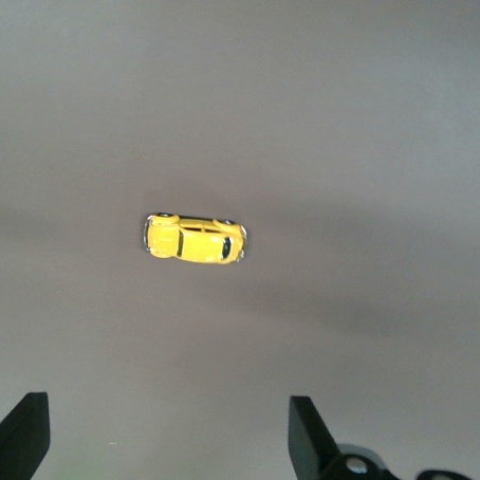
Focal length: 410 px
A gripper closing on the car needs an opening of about 5 cm.
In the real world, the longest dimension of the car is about 11 cm.
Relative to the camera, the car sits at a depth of 43 cm.
